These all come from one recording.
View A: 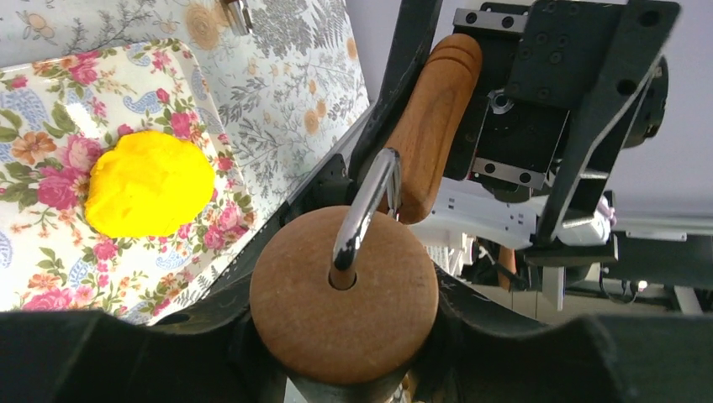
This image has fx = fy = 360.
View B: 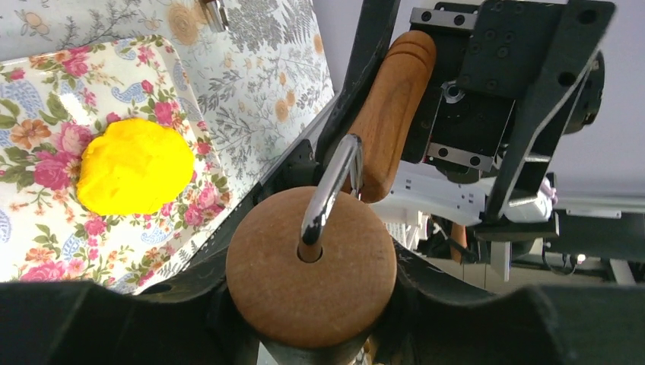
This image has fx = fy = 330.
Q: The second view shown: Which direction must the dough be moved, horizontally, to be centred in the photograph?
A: Right
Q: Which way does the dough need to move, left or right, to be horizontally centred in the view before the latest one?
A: Right
